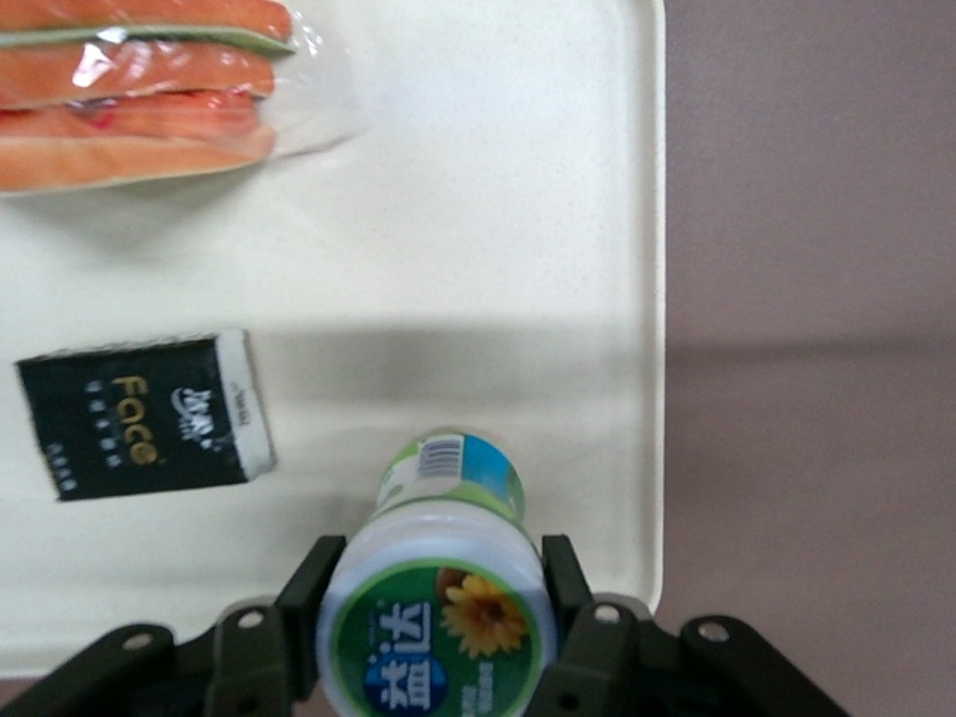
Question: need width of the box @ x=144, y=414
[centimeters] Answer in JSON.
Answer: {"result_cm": 5.1}

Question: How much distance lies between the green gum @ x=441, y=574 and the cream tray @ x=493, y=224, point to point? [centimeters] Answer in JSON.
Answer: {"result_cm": 12.8}

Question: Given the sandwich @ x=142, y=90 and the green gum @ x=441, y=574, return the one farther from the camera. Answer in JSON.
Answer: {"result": "sandwich"}

